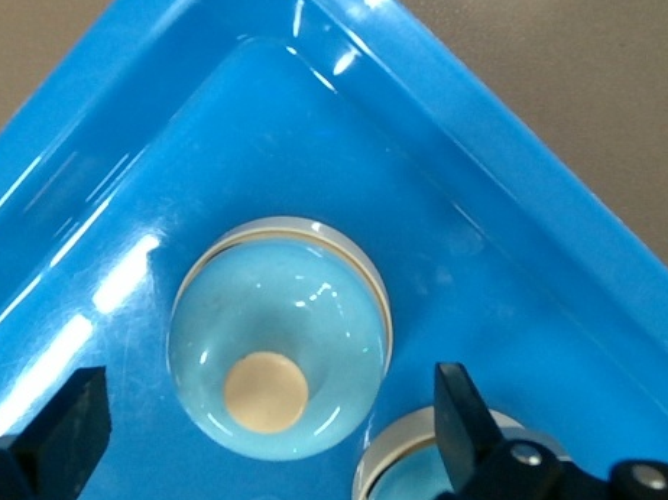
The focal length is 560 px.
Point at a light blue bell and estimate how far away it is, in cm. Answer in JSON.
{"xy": [279, 360], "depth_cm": 13.4}
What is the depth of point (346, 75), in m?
0.152
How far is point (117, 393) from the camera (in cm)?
17.9
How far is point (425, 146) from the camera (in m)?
0.150
